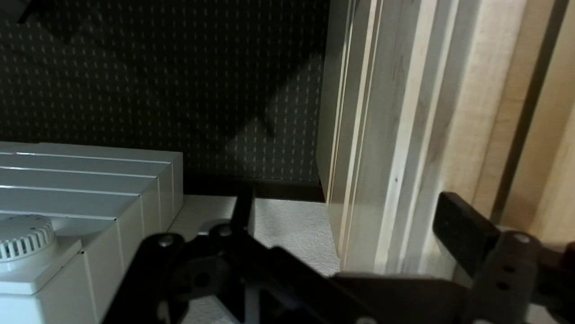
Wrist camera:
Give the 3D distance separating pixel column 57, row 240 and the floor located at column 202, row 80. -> 554 millimeters
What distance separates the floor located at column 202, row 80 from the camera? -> 823 millimeters
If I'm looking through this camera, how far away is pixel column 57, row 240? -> 351 millimeters
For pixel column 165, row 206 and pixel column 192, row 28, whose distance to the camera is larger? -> pixel column 192, row 28
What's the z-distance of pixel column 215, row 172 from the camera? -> 908 millimeters
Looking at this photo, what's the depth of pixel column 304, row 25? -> 764 millimeters
